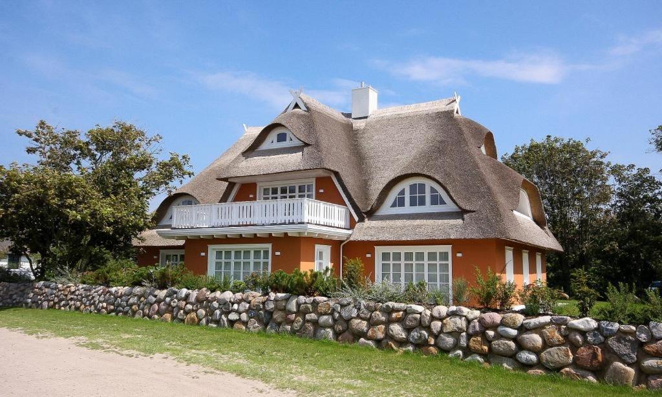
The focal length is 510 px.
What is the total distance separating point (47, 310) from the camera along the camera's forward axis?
17.1 meters

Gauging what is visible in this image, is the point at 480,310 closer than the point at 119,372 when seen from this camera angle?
No

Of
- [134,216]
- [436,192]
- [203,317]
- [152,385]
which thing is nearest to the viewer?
[152,385]

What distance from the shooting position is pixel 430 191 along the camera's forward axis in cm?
1691

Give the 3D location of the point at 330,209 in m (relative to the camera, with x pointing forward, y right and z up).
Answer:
(16.94, -0.01, -0.35)

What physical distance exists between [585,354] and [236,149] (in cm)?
1787

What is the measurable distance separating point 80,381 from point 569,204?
93.5 feet

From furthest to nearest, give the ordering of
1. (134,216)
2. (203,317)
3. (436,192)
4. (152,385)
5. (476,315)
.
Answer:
(134,216)
(436,192)
(203,317)
(476,315)
(152,385)

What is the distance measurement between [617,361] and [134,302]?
1244 centimetres

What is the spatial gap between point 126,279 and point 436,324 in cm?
1072

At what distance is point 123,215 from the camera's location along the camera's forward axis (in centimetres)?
1967

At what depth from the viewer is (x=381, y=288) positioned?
11.2m

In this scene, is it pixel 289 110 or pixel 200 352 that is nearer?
pixel 200 352

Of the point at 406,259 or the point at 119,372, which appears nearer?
the point at 119,372

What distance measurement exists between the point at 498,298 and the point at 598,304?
97.2 inches

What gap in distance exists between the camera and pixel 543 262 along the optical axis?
23.7 meters

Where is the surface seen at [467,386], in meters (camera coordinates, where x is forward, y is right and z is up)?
(7.68, 2.04, -2.81)

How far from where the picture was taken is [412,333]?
32.6 feet

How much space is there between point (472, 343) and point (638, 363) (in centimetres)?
256

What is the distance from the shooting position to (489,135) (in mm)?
20859

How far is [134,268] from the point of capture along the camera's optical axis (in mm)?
17250

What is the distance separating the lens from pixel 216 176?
19.7 meters

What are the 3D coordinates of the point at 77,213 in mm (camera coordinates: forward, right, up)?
(18094, -8935, -535)
